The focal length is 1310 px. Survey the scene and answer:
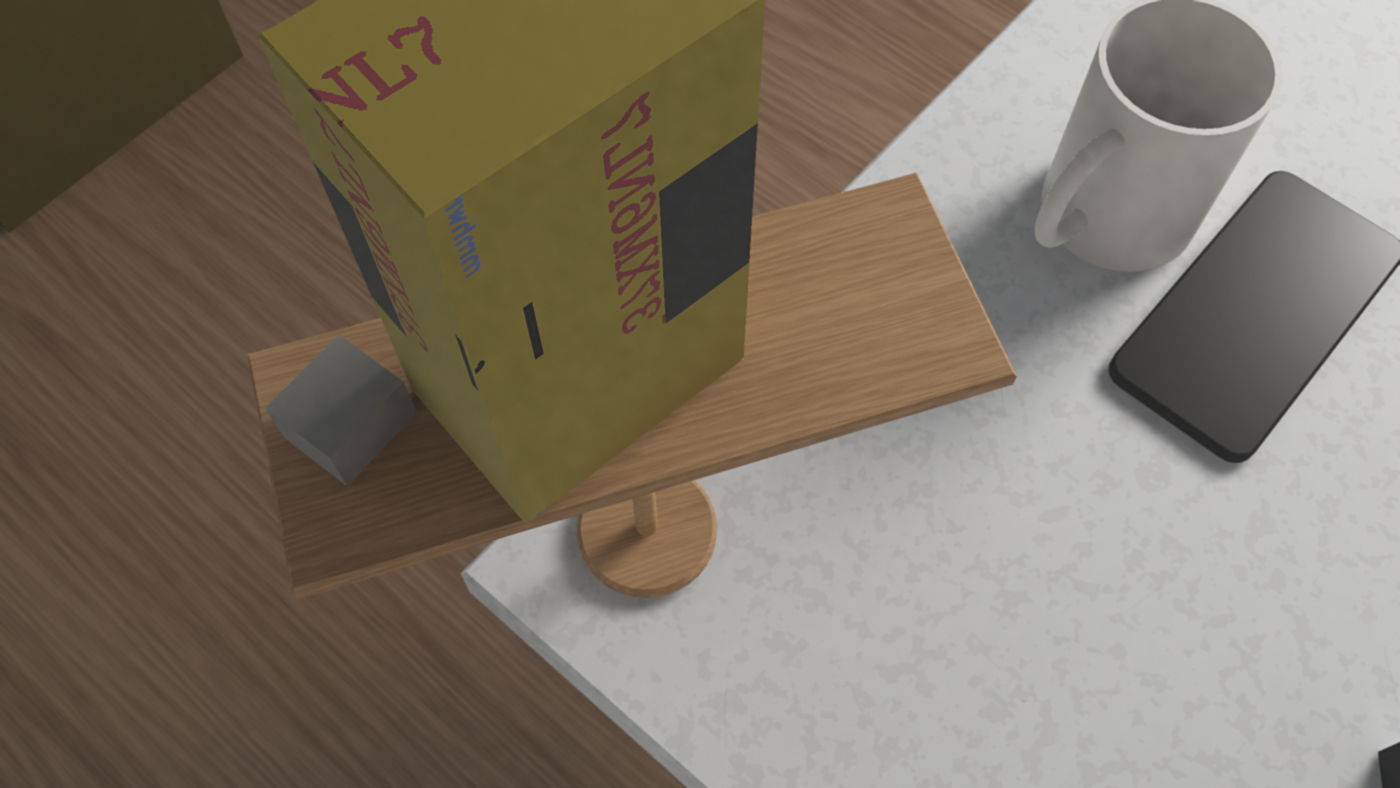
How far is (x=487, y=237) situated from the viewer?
28.6cm

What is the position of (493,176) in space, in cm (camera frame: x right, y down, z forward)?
(-4.3, -4.5, 27.2)

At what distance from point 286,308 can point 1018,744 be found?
1279 millimetres

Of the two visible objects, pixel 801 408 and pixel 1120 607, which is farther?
pixel 1120 607

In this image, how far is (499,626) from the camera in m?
1.440

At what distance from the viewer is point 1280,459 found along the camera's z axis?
0.606 meters

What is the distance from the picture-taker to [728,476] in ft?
1.976

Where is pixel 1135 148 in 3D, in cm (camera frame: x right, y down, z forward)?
(19.1, -10.8, 57.5)

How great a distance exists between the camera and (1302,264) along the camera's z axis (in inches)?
25.34

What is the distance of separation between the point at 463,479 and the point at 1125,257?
36.9 centimetres

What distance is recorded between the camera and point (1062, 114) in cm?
69.6

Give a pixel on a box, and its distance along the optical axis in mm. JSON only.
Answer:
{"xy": [539, 207], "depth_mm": 292}

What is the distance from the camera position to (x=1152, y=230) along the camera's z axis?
0.619 m

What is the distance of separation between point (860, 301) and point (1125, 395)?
221 mm

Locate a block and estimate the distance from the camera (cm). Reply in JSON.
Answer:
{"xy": [342, 409], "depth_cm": 41.3}

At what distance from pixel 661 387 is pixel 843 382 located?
67 mm

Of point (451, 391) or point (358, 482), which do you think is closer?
point (451, 391)

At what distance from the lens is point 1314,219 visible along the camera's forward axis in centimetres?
65.6
